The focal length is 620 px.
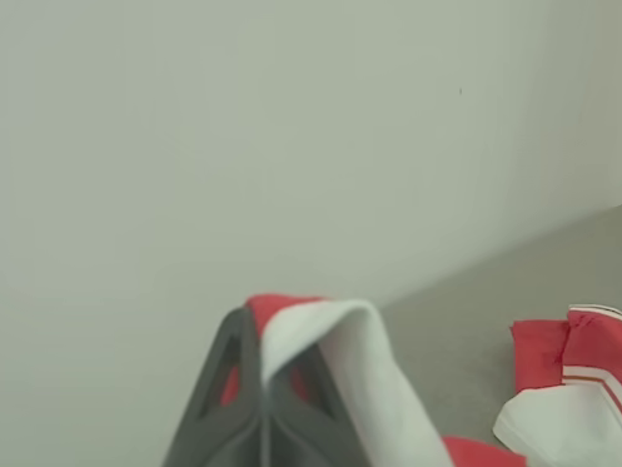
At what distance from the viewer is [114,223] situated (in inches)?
21.08

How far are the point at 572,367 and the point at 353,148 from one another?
33.4 centimetres

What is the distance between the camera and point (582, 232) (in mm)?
1035

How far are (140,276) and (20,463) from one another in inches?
8.05

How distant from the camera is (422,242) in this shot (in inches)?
34.86

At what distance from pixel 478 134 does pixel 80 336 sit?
62.1cm

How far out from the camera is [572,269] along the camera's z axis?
864 mm

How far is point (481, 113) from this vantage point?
889mm

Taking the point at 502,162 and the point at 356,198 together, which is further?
the point at 502,162

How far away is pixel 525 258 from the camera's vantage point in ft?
2.971

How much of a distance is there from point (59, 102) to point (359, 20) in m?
0.341

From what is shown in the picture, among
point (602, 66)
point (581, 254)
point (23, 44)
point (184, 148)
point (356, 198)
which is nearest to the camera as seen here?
point (23, 44)

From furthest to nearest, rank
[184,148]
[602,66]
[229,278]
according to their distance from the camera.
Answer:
[602,66] → [229,278] → [184,148]

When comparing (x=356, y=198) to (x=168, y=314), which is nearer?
(x=168, y=314)

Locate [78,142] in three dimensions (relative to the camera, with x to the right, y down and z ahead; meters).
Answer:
(-0.189, -0.075, 0.489)

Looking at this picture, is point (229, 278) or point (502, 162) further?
point (502, 162)

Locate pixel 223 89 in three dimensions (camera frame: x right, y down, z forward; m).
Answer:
(-0.082, -0.135, 0.571)

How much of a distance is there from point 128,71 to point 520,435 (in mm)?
439

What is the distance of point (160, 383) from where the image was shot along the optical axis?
0.629m

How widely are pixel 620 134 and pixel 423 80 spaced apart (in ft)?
2.262

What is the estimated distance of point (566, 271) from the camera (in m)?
0.862

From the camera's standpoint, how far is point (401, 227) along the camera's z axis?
2.749 feet

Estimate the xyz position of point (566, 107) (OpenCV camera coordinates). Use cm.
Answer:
(43.4, -21.5, 106.7)
